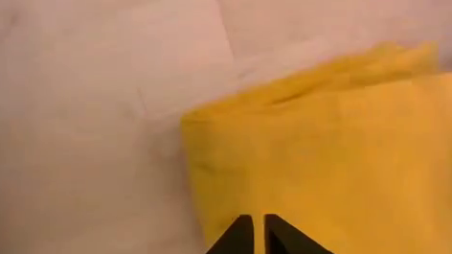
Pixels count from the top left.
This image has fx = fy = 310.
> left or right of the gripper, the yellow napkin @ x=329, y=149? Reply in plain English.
With respect to the fingers, the yellow napkin @ x=329, y=149 is located on the right.
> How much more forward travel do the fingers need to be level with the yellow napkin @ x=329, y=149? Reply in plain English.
The forward offset of the yellow napkin @ x=329, y=149 from the gripper's fingertips along the gripper's pointing direction is 2.4 cm.
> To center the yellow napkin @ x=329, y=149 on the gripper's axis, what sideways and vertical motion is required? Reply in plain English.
The alignment correction needed for the yellow napkin @ x=329, y=149 in the end effector's frame is 3.2 cm to the right and 2.0 cm up.
